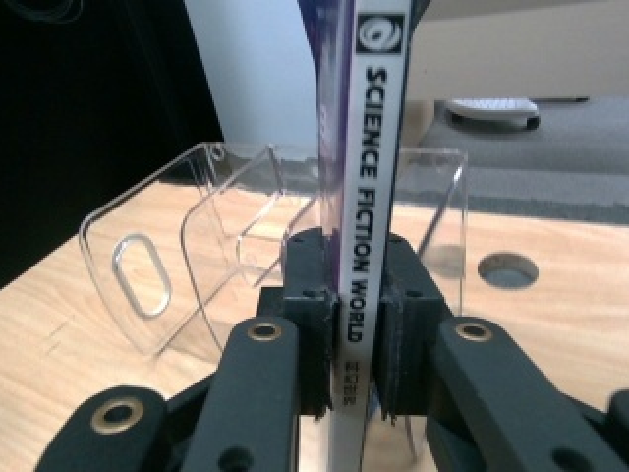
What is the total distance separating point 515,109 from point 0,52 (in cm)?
184.2

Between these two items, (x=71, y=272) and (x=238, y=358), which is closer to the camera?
(x=238, y=358)

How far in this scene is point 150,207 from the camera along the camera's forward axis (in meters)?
0.354

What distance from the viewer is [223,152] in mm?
382

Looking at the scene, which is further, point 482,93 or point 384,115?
point 482,93

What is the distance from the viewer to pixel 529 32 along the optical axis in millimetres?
1189

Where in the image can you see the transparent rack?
(217, 244)

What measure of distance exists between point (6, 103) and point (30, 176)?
0.226 metres

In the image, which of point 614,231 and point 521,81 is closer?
point 614,231

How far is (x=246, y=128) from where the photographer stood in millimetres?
1828

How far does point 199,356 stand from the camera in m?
0.371

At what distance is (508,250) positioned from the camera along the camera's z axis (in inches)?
15.76

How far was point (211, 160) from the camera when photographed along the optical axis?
1.271 ft

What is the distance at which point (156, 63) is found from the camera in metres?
1.504

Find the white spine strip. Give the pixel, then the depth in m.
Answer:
(366, 197), 0.071 m

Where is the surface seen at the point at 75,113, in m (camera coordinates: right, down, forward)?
(-0.810, -0.416, 1.427)

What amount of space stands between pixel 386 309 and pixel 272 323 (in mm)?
22

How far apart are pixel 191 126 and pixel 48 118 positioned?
50.7 cm

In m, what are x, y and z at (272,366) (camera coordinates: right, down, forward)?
(-0.006, 0.019, 0.063)
